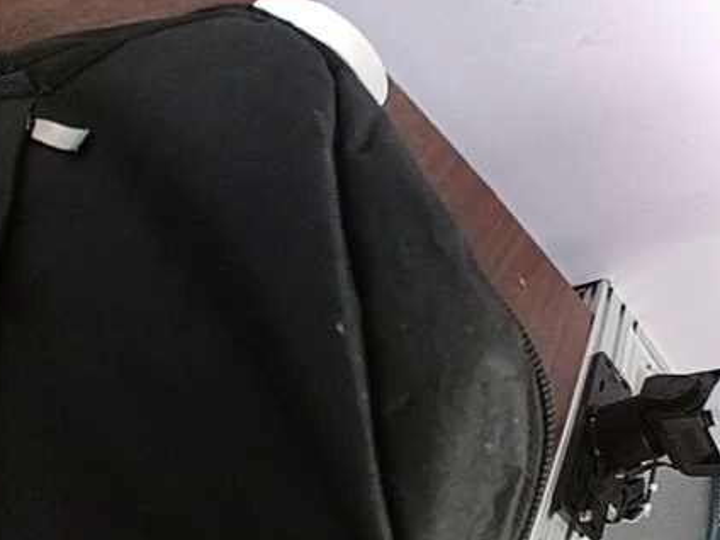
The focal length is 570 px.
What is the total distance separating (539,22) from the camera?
0.52 metres

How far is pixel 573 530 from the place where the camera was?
430 millimetres

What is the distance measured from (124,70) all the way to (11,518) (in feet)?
0.63

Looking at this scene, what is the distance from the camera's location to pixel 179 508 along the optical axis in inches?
6.17

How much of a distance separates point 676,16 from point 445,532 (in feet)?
1.73

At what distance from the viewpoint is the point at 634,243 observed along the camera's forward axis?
1.971ft

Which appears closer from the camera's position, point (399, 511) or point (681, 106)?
point (399, 511)

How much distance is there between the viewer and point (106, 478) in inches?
6.64

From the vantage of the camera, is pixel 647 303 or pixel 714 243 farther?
pixel 647 303

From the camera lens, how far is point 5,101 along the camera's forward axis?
0.807 ft

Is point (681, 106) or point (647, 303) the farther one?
point (647, 303)

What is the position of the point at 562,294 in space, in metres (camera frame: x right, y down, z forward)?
(0.213, 0.024, 0.574)

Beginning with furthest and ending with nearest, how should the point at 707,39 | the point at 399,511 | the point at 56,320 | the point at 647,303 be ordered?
the point at 647,303 → the point at 707,39 → the point at 56,320 → the point at 399,511

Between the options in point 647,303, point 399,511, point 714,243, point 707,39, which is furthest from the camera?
point 647,303

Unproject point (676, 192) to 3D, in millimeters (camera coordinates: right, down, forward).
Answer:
(334, -89, 541)

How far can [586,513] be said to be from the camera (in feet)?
1.41

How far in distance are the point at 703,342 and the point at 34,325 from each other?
703 mm

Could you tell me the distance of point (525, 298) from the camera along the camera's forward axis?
0.53 m

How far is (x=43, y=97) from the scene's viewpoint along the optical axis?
0.25 meters

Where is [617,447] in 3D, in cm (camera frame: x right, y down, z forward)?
(22.9, 15.5, 45.4)

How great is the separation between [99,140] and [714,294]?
64.0cm

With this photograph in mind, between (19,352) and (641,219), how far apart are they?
594 millimetres

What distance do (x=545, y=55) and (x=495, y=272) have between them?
0.23 m
